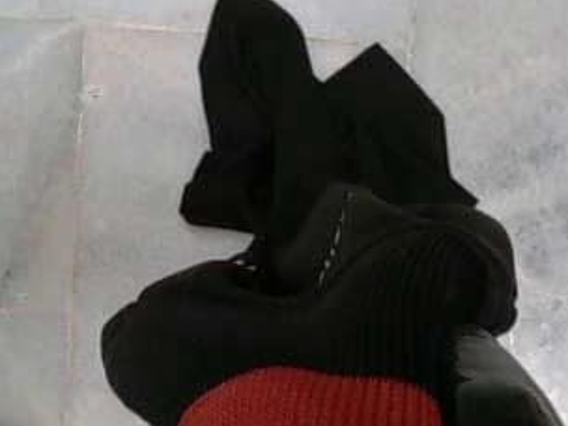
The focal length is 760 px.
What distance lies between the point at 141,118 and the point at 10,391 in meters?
0.249

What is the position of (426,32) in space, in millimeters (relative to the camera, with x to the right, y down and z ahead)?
(117, -145, 623)

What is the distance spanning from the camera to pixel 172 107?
627 millimetres

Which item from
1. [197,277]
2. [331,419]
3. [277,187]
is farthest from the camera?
[277,187]

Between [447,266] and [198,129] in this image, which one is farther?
[198,129]

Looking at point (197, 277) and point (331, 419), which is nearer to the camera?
point (331, 419)

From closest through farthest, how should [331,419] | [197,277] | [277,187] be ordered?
1. [331,419]
2. [197,277]
3. [277,187]

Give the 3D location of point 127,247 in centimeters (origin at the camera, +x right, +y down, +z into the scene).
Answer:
(-12.7, 2.9, 62.1)

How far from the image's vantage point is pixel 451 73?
2.036 ft

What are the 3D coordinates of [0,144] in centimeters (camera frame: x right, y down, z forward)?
(-23.2, -5.5, 63.1)

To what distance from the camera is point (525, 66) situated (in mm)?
619

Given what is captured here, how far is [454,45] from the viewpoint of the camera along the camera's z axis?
622mm

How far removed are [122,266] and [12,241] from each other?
94 millimetres

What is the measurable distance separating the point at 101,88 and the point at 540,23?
0.361 meters

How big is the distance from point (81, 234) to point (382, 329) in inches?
22.52

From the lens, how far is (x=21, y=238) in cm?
62.6

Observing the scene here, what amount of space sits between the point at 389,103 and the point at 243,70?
0.391 feet

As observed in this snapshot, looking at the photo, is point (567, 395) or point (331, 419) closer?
point (331, 419)

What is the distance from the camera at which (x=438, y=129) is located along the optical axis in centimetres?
61.1

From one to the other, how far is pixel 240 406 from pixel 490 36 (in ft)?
1.928

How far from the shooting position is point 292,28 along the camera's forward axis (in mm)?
619

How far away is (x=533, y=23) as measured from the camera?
2.037ft

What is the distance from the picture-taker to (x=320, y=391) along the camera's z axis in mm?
75
